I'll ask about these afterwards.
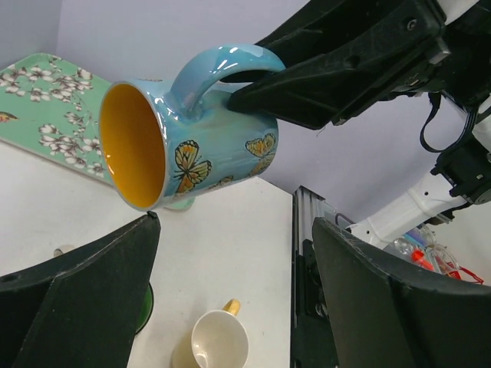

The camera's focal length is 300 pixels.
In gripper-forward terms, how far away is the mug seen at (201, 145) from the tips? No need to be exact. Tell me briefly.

52 millimeters along the approach axis.

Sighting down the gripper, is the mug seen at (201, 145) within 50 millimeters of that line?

yes

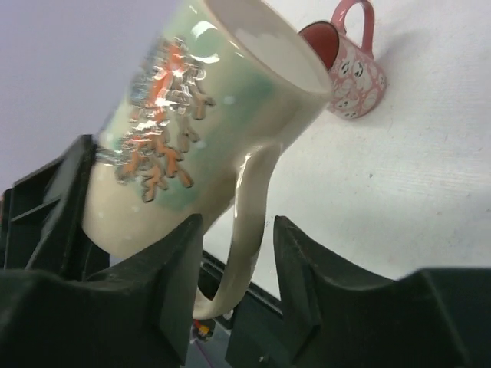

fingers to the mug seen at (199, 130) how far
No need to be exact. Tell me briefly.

51 millimeters from the fingertips.

